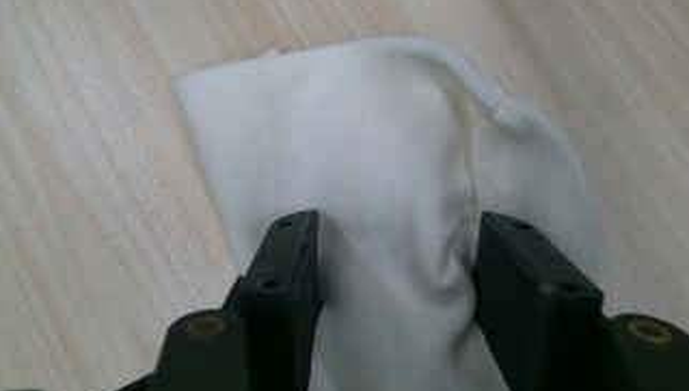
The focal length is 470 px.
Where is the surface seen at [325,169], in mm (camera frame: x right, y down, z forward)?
(-5, -6, 113)

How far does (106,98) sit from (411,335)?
0.306 feet

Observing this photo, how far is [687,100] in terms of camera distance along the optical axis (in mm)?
114

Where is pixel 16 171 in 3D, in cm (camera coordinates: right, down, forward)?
(-8.2, -0.6, 11.8)

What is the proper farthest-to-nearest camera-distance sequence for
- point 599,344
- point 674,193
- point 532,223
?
point 674,193, point 532,223, point 599,344

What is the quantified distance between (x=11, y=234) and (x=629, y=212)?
15.2 cm

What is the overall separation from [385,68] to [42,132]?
8.7cm

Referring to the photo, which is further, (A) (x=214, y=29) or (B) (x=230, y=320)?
(A) (x=214, y=29)

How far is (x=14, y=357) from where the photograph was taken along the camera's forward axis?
0.377 ft

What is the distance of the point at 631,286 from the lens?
4.34 inches

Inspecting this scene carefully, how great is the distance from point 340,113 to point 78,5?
7.2 centimetres

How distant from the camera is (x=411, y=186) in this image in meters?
0.107

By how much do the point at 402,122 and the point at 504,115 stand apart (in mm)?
27

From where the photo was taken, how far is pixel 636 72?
11.5 centimetres

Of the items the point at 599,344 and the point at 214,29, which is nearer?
the point at 599,344

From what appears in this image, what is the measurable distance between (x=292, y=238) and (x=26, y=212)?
77 millimetres

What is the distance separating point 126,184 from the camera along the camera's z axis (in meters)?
0.117

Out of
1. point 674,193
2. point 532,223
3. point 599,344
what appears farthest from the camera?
point 674,193

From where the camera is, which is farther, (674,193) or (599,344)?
(674,193)

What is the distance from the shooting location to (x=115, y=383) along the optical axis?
0.114 meters

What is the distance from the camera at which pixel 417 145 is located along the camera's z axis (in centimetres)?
11.1

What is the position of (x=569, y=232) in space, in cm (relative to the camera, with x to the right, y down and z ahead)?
(4.3, 0.7, 8.9)

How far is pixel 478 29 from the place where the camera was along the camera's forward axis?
117 mm
